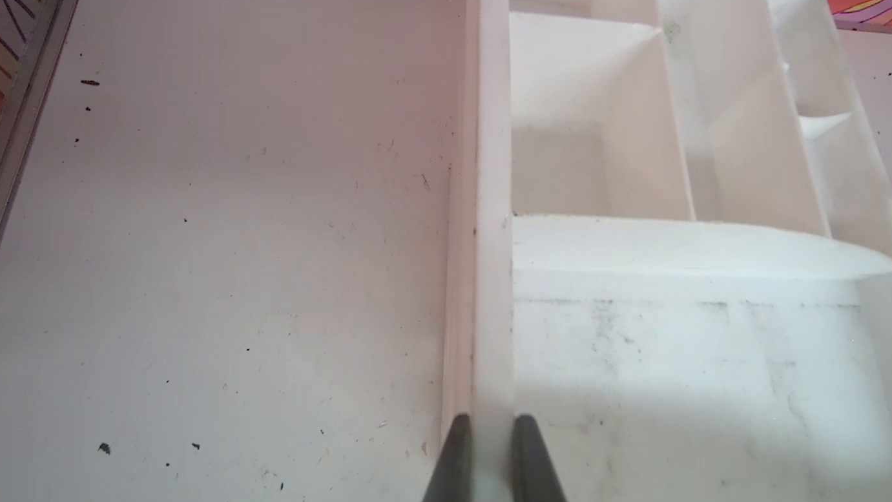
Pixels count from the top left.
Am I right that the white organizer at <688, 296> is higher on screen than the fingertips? yes
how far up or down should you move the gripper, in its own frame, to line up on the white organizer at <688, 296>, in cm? down: 2.2
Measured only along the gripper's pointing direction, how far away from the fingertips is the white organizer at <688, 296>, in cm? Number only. 7.4
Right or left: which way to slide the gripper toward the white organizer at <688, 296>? right
